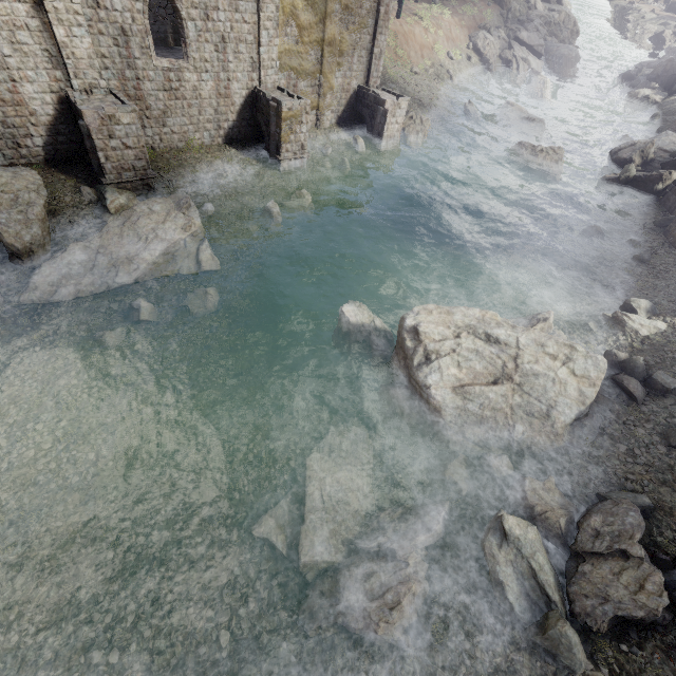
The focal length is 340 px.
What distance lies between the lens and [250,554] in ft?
30.0

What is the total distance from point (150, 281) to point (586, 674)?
18071 millimetres

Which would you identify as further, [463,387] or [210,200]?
[210,200]

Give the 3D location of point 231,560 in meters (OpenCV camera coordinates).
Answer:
(-2.82, 5.91, 8.98)

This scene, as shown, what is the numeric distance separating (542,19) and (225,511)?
8395cm

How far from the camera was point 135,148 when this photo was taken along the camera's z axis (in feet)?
52.6

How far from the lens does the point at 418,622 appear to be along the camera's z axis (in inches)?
315

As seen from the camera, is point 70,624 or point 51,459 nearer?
point 70,624

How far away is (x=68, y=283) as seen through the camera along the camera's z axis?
13312 millimetres

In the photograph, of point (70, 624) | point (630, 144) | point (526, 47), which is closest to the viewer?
point (70, 624)

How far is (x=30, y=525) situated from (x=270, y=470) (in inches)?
248

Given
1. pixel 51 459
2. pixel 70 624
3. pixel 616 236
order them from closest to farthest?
pixel 70 624 < pixel 51 459 < pixel 616 236

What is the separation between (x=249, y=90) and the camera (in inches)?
817

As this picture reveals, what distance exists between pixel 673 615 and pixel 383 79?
128 ft

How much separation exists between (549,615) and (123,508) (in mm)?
11004

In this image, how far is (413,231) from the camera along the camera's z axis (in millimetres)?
21141

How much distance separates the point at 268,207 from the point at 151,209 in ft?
18.9

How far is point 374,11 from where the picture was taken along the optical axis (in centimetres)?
2306

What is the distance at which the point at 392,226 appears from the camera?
69.1ft

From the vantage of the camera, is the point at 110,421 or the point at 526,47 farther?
the point at 526,47

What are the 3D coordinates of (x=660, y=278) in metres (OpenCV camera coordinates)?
(16.24, -3.00, 17.02)

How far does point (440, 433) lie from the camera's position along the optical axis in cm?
1129

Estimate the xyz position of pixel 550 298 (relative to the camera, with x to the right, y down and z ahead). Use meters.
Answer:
(10.71, -1.99, 17.02)
